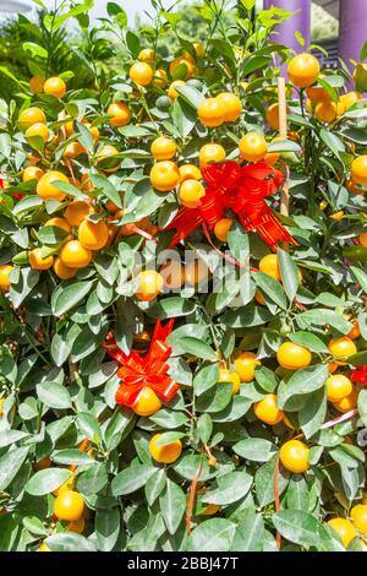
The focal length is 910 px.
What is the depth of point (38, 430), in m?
1.154
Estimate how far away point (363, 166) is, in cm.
108.1
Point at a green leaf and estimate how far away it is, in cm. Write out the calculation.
Position in the image: (173, 506)
Endpoints: (173, 482), (173, 533)
Size in pixels = 533 − 482 = 51 px
Actual size ≈ 5.9 cm
Depth = focal length × actual size ÷ size in pixels = 910 × 5.9 ÷ 51 = 105.3 cm
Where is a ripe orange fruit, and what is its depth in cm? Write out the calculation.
Position in the image: (303, 70)
Endpoints: (299, 87), (308, 54)
Size in pixels = √((308 − 299)² + (87 − 54)²) = 34 px
Actual size ≈ 4.1 cm
Depth = focal length × actual size ÷ size in pixels = 910 × 4.1 ÷ 34 = 109.7 cm
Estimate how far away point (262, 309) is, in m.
1.101
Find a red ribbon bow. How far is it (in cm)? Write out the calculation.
Position in the image: (237, 200)
Endpoints: (179, 211), (280, 185)
Size in pixels = √((280 − 179)² + (211 − 185)²) = 104 px
Actual size ≈ 12.3 cm
Depth = focal length × actual size ÷ size in pixels = 910 × 12.3 ÷ 104 = 107.6 cm
